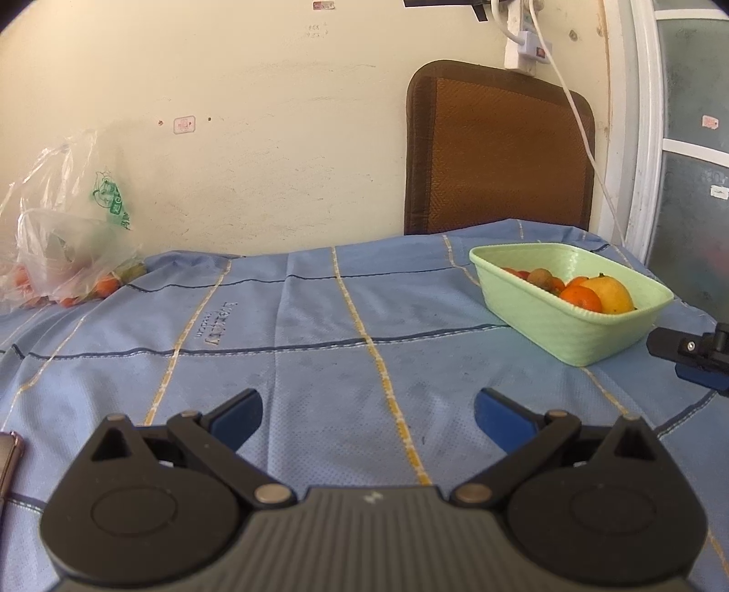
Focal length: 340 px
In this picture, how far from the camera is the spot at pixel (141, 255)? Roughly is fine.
17 in
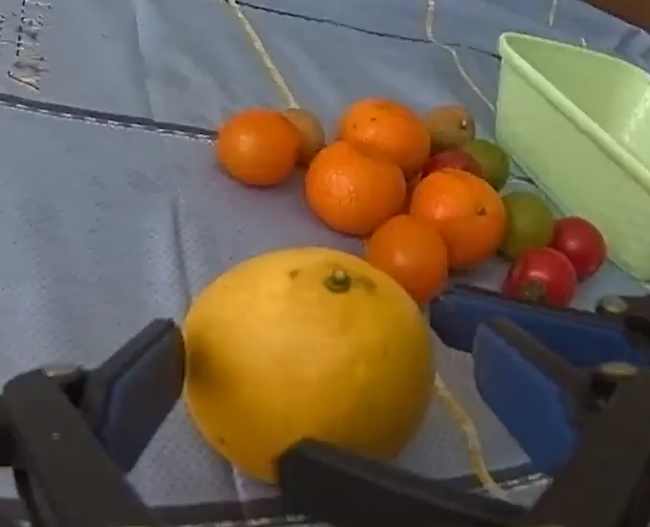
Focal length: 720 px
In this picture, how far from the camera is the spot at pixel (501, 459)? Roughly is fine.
8 in
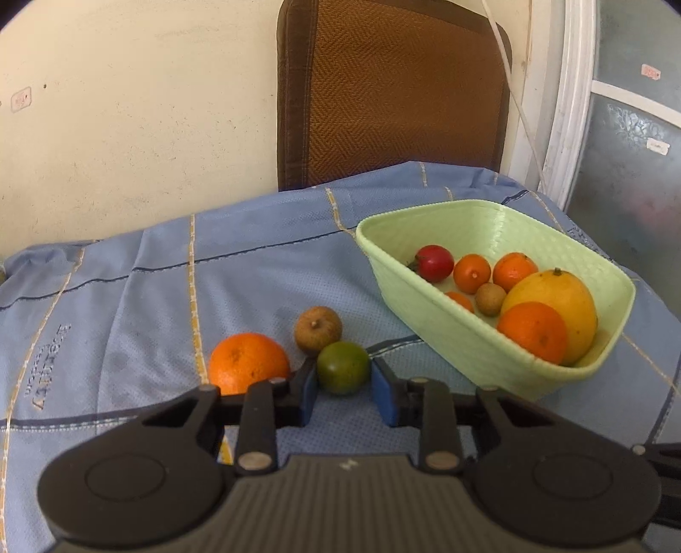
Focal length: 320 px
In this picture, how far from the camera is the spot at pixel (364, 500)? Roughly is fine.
2 in
